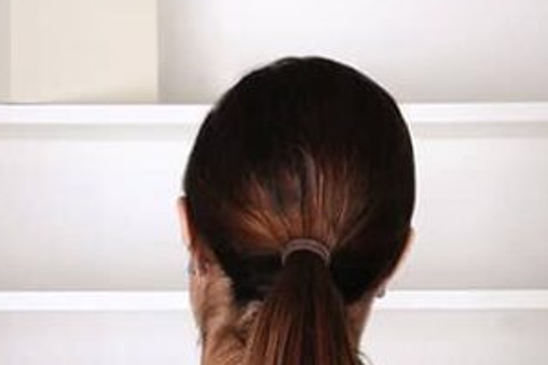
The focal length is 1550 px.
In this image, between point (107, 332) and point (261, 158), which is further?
point (107, 332)

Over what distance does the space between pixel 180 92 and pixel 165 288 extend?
25 centimetres

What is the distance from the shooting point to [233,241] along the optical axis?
1019mm

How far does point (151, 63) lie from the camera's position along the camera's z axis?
1.78 m

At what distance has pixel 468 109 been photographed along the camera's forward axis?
1726 millimetres

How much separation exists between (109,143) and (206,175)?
962 mm

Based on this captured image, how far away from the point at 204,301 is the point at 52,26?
75 centimetres

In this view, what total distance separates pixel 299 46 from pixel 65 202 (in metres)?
0.36

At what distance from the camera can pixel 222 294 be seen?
3.46 feet

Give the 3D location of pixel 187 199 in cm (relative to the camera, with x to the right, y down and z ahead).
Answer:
(-6, 1, 106)

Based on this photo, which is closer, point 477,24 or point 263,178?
point 263,178

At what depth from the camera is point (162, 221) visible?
1974 millimetres

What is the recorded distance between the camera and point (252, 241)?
1014mm

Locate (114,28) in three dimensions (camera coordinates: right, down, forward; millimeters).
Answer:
(-181, -174, 1766)

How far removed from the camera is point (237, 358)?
1.05m

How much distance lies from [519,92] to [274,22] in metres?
0.33

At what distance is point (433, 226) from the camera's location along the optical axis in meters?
1.99

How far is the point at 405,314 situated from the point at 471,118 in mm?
357

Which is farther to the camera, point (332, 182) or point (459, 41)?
point (459, 41)

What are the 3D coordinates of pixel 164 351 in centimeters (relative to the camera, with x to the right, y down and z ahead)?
(-14, 21, 197)

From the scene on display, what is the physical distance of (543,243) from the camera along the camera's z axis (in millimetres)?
1997
